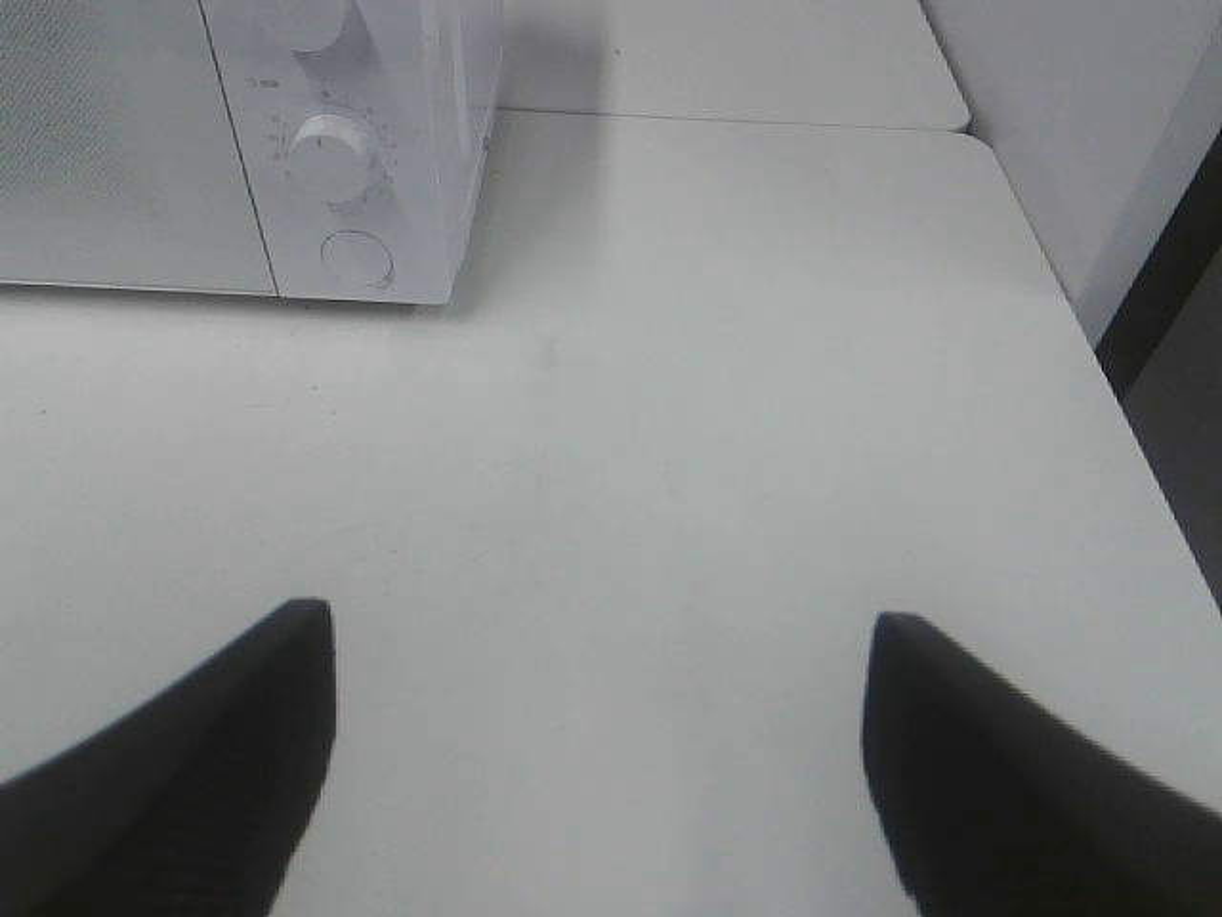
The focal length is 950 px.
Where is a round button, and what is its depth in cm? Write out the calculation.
Pixel: (358, 258)
Opposite edges: (323, 258), (392, 258)
Apparent span = 392 − 323 = 69 px
True span ≈ 3.4 cm
Distance = focal length × true span / apparent span = 950 × 3.4 / 69 = 46.8 cm
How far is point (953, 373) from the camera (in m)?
0.500
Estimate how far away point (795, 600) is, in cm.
40.4
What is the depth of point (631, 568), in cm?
41.3
